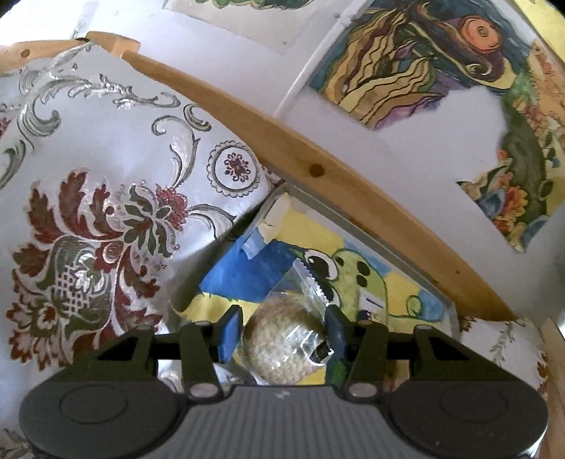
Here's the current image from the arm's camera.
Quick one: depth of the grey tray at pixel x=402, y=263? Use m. 0.386 metres.
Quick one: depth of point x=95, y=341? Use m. 0.155 metres.
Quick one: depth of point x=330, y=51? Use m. 0.336 metres.
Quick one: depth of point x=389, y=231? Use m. 0.374 metres.
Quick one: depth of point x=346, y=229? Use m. 0.381 metres.
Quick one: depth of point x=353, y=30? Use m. 0.313 metres.
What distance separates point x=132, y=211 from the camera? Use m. 0.199 metres.
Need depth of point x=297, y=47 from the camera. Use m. 0.342 metres.
